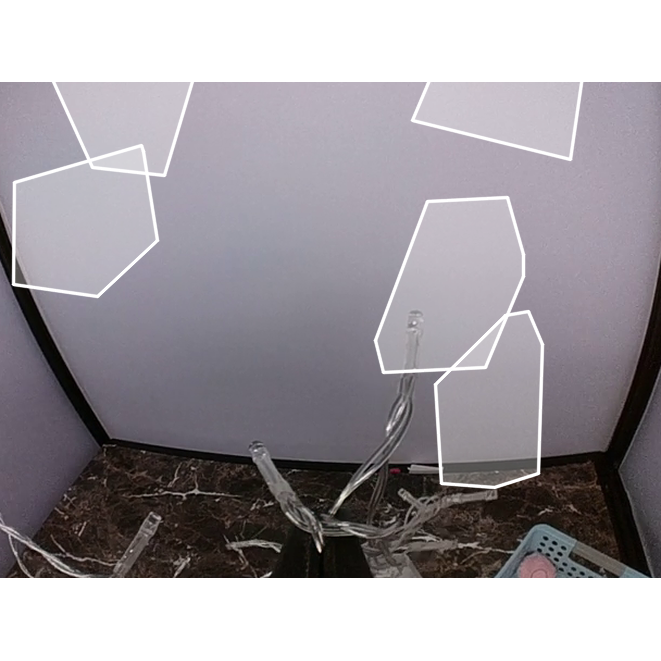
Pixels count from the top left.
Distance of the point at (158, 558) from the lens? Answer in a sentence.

The point at (158, 558) appears at a camera distance of 20.3 in.

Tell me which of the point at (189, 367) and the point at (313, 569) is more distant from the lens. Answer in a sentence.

From the camera's viewpoint, the farther of the point at (189, 367) and the point at (313, 569) is the point at (189, 367).

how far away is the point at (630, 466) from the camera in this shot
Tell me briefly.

The point at (630, 466) sits 19.6 in from the camera.

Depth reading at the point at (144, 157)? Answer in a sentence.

Along the camera's viewing axis, the point at (144, 157) is 18.3 in out.

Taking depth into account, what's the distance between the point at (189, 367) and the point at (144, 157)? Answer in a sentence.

Measured in 3D, the distance from the point at (189, 367) to the point at (144, 157) is 14.8 in.

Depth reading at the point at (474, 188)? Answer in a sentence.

The point at (474, 188) appears at a camera distance of 16.0 in.

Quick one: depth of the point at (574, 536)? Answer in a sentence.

The camera sees the point at (574, 536) at a depth of 16.6 in.

